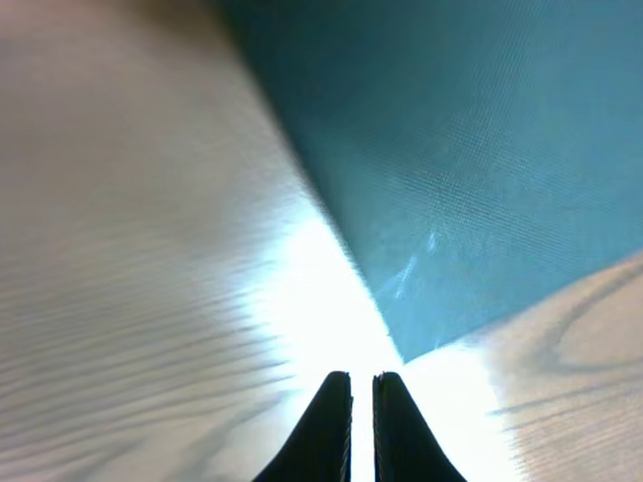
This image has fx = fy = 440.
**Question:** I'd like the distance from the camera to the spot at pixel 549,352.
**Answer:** 24.4 cm.

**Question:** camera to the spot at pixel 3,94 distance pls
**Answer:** 17.3 cm.

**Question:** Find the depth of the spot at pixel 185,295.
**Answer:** 20.8 cm.

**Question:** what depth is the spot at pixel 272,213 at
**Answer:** 19.9 cm.

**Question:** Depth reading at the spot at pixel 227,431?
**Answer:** 23.7 cm.

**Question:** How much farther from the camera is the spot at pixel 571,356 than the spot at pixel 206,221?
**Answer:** 5.0 cm.

